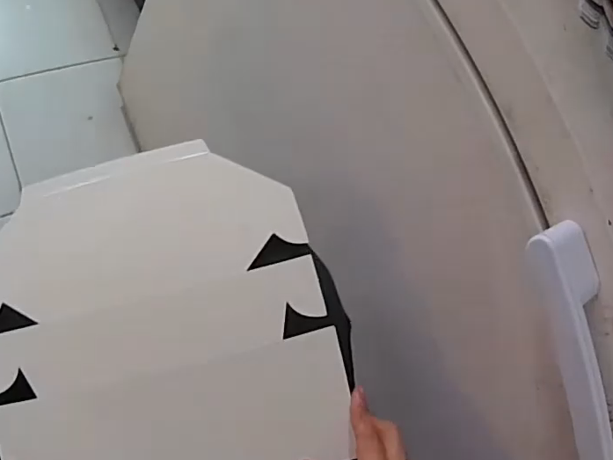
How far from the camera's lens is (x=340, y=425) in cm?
41.0

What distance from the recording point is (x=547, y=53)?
14.41 inches

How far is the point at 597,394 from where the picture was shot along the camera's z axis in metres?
0.319

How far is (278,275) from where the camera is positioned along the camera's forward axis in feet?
1.392

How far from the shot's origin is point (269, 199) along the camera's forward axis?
443mm

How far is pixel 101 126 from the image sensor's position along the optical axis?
3.439ft

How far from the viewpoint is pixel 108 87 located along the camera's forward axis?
1066 mm

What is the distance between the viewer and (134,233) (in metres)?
0.418

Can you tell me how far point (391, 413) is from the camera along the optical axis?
0.562 m
